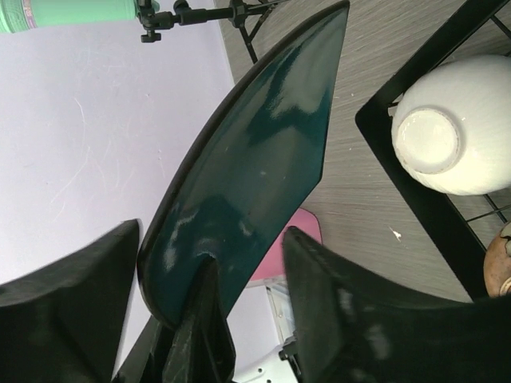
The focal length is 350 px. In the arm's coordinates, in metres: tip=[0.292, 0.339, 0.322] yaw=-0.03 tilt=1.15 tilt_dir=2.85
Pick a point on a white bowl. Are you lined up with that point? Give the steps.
White bowl: at (472, 131)
Going straight down, the gripper lands at: (209, 231)
Offset right in the image ≈ -0.026 m, after correcting for the viewing angle (in raw pixels, the point is right of the landing spot)
Offset up in the image ≈ -0.009 m, after correcting for the viewing angle (in raw pixels, the point is above the landing spot)
Image right, in the arm's axes = (cos(yaw), sin(yaw)) = (cos(-0.03), sin(-0.03)) = (1.000, -0.030)
Image up, in the arm's axes = (-sin(yaw), cos(yaw)) = (0.030, 1.000)
Move = offset right × image right + offset up × image up = -0.026 × (1.000, -0.030) + (-0.009) × (0.030, 1.000) = (-0.026, -0.008) m
Target = tip + move = (0.292, 0.339) + (-0.026, -0.008) = (0.266, 0.331) m
Length of the move = √((-0.026)² + (-0.008)²) = 0.027 m
Lined up (within 0.02 m)? 0.027 ≥ 0.02, so no
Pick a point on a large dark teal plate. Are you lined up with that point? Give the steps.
Large dark teal plate: at (246, 179)
Going straight down, the gripper lands at: (209, 231)
Offset right in the image ≈ -0.024 m, after correcting for the viewing angle (in raw pixels, the point is right of the landing spot)
Offset up in the image ≈ 0.003 m
Image right, in the arm's axes = (cos(yaw), sin(yaw)) = (cos(-0.03), sin(-0.03)) = (1.000, -0.030)
Image up, in the arm's axes = (-sin(yaw), cos(yaw)) = (0.030, 1.000)
Move = offset right × image right + offset up × image up = -0.024 × (1.000, -0.030) + 0.003 × (0.030, 1.000) = (-0.024, 0.004) m
Target = tip + move = (0.292, 0.339) + (-0.024, 0.004) = (0.268, 0.343) m
Length of the move = √((-0.024)² + 0.004²) = 0.024 m
Lined up (within 0.02 m)? 0.024 ≥ 0.02, so no
